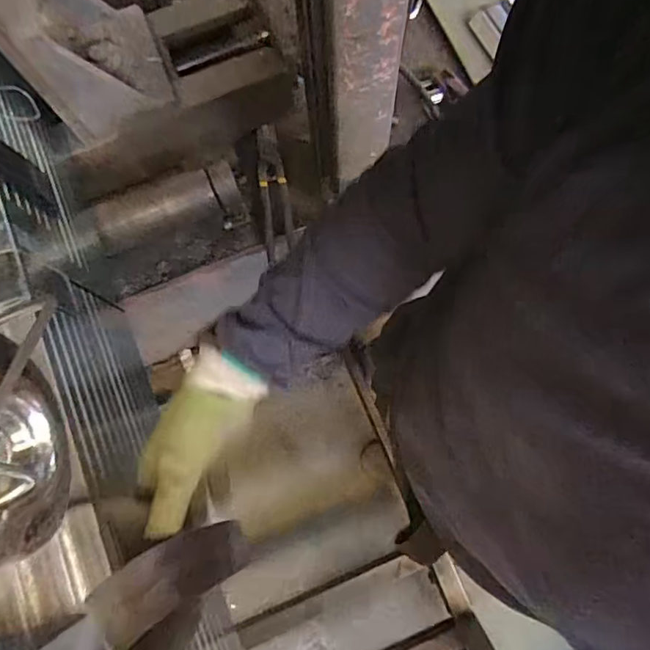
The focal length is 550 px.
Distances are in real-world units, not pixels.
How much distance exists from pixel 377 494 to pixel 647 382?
1.268 m

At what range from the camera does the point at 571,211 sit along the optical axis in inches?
8.62

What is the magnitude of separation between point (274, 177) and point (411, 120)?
0.964 feet

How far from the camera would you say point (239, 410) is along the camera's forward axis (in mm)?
463

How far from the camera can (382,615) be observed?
1390mm

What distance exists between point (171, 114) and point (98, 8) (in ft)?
0.629

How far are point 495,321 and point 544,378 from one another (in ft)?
0.147

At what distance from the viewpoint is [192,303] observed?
1086 millimetres

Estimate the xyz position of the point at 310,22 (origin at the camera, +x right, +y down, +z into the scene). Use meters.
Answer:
(-0.014, -0.333, 0.592)

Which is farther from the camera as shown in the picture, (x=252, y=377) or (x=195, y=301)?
(x=195, y=301)

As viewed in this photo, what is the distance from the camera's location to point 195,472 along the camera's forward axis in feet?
1.467

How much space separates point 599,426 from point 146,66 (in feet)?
2.901

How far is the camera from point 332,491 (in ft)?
4.592

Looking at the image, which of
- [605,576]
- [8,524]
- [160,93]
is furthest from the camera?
[160,93]

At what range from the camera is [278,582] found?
1.327 m

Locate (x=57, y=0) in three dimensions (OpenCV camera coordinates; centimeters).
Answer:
(-38.7, -47.3, 79.7)

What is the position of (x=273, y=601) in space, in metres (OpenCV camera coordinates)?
(-0.118, 0.649, 1.309)

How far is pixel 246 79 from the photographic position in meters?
0.895

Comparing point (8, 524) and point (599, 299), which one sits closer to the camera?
point (599, 299)

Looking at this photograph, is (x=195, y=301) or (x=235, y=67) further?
(x=195, y=301)

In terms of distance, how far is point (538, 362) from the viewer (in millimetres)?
241

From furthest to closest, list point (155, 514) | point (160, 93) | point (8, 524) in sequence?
1. point (160, 93)
2. point (155, 514)
3. point (8, 524)

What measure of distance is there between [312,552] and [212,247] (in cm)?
81.1
